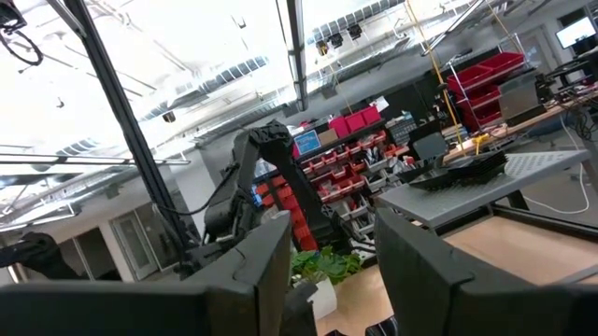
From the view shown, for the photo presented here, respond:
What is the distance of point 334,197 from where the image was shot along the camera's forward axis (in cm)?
225.1

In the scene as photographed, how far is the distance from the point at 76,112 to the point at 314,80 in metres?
3.049

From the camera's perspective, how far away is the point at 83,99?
10.799ft

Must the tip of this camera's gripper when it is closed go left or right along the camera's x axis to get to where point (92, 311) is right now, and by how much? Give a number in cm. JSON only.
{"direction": "left", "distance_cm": 3.5}

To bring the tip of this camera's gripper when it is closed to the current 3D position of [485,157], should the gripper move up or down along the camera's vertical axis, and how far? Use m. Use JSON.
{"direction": "up", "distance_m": 0.038}

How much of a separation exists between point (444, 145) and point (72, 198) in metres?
5.066

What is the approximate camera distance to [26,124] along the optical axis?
10.615ft

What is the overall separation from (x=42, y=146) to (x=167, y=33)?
7.092ft

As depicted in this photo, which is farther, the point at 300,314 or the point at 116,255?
the point at 116,255

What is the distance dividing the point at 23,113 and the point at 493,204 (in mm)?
4127

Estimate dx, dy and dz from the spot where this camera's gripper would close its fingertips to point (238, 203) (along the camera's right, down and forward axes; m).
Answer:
(-0.105, 0.033, 0.356)

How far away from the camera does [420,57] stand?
4.506 meters

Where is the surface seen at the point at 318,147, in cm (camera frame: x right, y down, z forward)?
(13.2, -16.5, 225.6)

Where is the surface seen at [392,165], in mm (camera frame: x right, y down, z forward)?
(673, -32, 2210)

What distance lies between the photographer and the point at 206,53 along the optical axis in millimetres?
3537

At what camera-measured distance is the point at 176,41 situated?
10.461ft

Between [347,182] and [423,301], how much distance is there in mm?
2218

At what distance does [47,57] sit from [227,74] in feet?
5.776

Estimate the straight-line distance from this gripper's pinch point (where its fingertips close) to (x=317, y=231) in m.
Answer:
0.622

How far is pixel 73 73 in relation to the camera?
295.5 cm

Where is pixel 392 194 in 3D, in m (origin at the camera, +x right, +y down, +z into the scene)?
(0.194, 0.051, 0.635)

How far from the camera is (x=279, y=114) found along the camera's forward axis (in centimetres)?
484.2

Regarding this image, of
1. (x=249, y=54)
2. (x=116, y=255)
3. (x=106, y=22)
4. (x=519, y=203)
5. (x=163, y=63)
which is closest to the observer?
(x=519, y=203)

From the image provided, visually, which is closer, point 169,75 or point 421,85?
point 169,75

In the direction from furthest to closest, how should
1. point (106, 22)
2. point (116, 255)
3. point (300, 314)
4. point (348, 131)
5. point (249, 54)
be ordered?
point (116, 255), point (249, 54), point (106, 22), point (348, 131), point (300, 314)

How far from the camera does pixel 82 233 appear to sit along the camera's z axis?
14.534ft

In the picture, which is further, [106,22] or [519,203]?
[106,22]
